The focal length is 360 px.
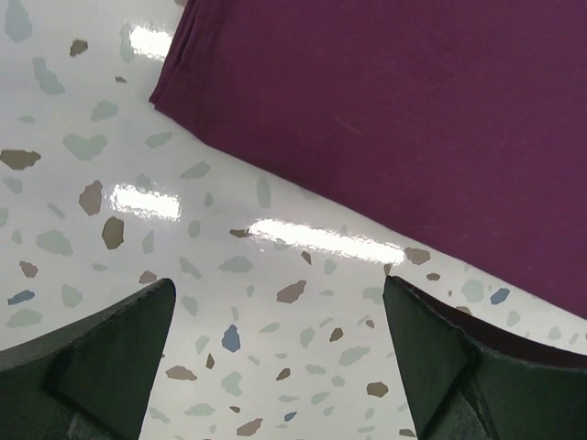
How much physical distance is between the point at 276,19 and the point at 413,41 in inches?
3.02

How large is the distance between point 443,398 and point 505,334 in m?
0.023

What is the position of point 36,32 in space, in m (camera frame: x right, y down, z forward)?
(-0.129, -0.093, 0.173)

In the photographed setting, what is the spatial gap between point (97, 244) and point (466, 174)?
232 mm

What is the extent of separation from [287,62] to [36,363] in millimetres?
173

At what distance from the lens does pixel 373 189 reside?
22.2 cm

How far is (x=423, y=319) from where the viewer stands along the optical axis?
10.5 centimetres

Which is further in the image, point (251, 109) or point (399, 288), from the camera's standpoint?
point (251, 109)

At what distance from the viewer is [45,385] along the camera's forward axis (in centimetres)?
7.0

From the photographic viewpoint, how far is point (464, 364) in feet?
0.263

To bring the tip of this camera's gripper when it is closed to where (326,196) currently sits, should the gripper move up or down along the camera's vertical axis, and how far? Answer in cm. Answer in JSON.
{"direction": "up", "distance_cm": 4.1}

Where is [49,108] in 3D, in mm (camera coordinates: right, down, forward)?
(-131, -60, 184)

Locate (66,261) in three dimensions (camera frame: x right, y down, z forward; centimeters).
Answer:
(-13.9, 2.3, 21.1)

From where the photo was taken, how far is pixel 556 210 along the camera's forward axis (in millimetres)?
247

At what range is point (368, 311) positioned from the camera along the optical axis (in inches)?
9.98

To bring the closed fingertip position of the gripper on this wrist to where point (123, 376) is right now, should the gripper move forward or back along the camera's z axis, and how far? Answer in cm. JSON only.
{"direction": "back", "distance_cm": 4.6}

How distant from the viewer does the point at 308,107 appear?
20.1cm

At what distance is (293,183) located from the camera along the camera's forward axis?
0.708 ft

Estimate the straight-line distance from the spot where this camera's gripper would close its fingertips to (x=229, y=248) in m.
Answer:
0.084

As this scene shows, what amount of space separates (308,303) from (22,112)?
19.7 centimetres

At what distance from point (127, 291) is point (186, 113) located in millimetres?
116

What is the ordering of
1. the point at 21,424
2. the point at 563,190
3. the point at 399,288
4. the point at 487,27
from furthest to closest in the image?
1. the point at 563,190
2. the point at 487,27
3. the point at 399,288
4. the point at 21,424

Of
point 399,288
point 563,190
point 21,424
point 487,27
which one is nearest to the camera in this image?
point 21,424

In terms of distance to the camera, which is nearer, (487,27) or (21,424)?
(21,424)

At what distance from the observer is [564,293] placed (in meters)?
0.272

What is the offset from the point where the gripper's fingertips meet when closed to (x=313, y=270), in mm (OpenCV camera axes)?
(17, 7, 89)
